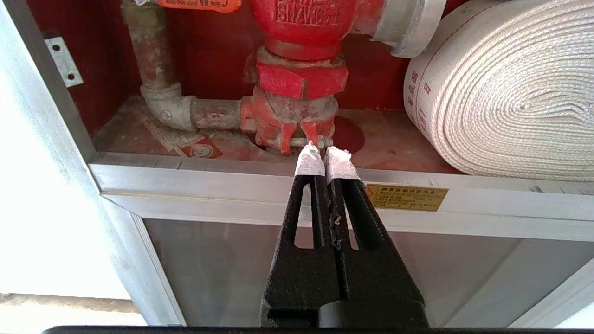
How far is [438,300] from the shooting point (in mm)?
459

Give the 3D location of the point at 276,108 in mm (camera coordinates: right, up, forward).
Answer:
(-21, 59, 299)

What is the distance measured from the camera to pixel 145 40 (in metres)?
0.283

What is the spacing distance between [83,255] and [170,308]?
46.7 centimetres

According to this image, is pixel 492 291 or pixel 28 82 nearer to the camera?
pixel 28 82

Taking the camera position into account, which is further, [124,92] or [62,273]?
[62,273]

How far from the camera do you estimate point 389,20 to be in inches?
9.63

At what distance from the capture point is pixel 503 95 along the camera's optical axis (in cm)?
27.5

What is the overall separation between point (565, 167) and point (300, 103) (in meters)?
0.290

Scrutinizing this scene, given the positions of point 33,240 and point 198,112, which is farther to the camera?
point 33,240

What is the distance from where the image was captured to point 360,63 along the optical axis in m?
0.369

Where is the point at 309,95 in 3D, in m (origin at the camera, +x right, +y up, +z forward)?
(0.011, 0.068, 0.278)

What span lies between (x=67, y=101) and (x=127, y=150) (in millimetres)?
74

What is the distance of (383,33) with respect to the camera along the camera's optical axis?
25.7 cm

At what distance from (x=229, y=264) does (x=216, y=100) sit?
8.38 inches

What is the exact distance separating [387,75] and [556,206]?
0.759 feet

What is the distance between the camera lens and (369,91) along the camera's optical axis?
395mm

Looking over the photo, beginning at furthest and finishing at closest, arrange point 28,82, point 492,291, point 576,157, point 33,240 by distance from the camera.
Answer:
1. point 33,240
2. point 492,291
3. point 576,157
4. point 28,82

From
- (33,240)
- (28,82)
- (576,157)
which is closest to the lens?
(28,82)

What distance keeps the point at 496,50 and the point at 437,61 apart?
0.046 metres

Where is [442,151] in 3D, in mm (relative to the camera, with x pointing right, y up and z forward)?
(148, 17, 304)

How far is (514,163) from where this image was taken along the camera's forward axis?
314 millimetres

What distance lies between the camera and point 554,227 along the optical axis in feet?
1.069
